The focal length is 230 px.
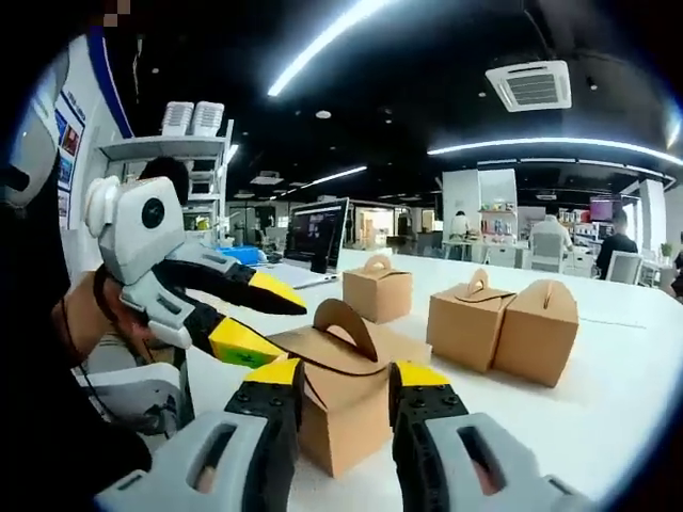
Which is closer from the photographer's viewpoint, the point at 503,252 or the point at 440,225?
the point at 503,252

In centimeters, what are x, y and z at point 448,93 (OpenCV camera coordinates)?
(127.0, -203.0, 200.0)

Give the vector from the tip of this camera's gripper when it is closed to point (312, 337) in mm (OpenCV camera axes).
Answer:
(-36, 3, 26)

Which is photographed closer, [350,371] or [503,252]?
[350,371]

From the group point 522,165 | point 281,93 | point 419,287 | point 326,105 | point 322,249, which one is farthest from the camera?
point 522,165

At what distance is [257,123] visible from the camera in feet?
9.759

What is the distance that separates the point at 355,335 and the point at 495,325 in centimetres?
16.6

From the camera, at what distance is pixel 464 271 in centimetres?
79.6

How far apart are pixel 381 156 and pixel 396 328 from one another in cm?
465.7

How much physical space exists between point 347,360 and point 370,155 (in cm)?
479.7

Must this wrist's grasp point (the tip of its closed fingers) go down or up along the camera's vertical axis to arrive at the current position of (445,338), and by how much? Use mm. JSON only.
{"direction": "down", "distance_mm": 48}

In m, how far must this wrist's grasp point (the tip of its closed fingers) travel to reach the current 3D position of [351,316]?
0.024

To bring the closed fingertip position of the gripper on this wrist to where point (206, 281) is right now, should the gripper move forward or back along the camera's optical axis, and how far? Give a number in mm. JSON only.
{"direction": "forward", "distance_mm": 27}

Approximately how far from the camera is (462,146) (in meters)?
3.256

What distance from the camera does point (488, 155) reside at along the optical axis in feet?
11.904

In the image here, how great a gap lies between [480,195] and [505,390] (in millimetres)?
4255

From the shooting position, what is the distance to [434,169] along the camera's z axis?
4710mm

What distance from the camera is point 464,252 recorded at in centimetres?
375.6

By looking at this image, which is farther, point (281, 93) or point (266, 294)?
point (281, 93)

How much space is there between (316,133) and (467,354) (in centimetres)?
407.4

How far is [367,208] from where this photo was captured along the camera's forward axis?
501.2 cm

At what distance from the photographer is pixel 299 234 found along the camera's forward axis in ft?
2.838

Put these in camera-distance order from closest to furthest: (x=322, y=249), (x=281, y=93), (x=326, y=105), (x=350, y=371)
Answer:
(x=350, y=371) → (x=322, y=249) → (x=281, y=93) → (x=326, y=105)

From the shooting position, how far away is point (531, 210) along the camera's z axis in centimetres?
380.8

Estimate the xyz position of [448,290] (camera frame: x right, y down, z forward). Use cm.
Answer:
(13.8, 4.6, 27.8)

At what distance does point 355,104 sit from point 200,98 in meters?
2.200

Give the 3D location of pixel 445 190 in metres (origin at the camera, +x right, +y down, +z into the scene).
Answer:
(2.300, -1.543, 4.662)
